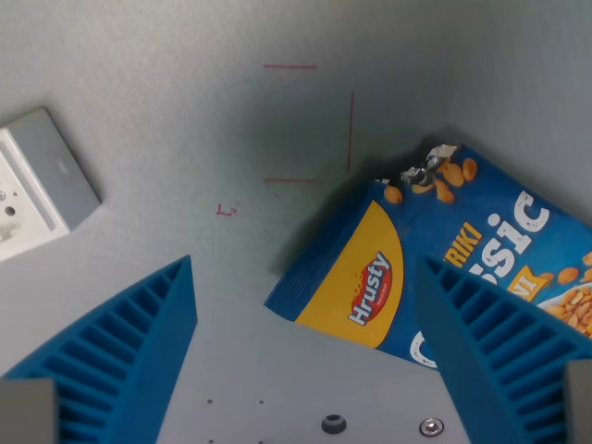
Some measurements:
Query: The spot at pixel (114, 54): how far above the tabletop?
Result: Its height is 0.0 cm.
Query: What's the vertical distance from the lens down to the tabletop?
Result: The camera is at 32.0 cm.
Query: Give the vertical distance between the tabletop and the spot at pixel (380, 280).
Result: It's 3.1 cm up.
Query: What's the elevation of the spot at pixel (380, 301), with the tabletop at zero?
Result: It's 3.1 cm up.
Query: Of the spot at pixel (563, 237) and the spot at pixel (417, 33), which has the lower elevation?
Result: It's the spot at pixel (417, 33).
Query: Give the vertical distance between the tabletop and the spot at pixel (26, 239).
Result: It's 4.2 cm up.
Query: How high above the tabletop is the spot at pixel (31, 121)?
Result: It's 1.9 cm up.
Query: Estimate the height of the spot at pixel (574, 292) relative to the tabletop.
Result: Its height is 3.6 cm.
